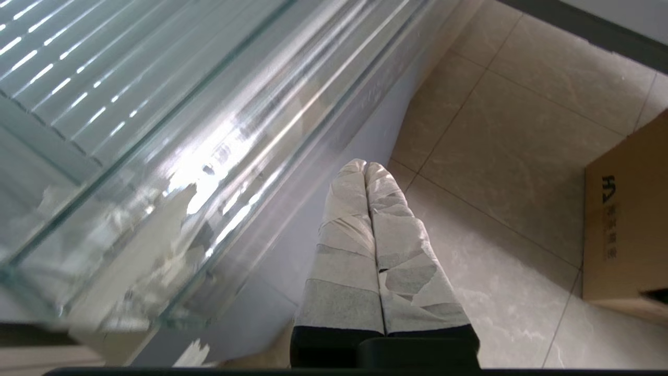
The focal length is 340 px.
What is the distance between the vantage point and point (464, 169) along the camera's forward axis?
4.163 ft

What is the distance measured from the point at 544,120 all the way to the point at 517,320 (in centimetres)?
79.7

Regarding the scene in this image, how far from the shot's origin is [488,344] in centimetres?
100.9

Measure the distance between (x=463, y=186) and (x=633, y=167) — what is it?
471 millimetres

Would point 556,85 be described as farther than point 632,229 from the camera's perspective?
Yes

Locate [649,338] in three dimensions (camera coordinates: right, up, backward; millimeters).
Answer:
(948, -444, -1022)

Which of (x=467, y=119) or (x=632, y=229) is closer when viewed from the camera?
(x=632, y=229)

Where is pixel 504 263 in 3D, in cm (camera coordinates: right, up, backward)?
(56.1, -23.9, -111.6)

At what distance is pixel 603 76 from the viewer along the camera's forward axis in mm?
1449

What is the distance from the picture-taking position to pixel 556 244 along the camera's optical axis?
1140 millimetres

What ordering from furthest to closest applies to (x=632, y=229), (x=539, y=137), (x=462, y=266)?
1. (x=539, y=137)
2. (x=462, y=266)
3. (x=632, y=229)

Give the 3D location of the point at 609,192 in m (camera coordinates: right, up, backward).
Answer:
(0.829, -0.008, -1.019)

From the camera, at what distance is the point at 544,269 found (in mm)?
1104

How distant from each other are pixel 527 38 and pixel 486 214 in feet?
3.018

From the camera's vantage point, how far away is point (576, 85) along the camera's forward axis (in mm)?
1432

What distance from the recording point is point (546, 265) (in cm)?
111.1

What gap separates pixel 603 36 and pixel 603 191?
33.96 inches

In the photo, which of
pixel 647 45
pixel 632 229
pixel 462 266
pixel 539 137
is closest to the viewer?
pixel 647 45

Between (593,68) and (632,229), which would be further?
(593,68)

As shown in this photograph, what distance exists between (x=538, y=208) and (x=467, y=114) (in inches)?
17.69

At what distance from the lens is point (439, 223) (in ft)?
3.871

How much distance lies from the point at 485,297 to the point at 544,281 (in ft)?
0.674

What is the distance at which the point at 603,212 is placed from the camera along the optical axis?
3.383 feet
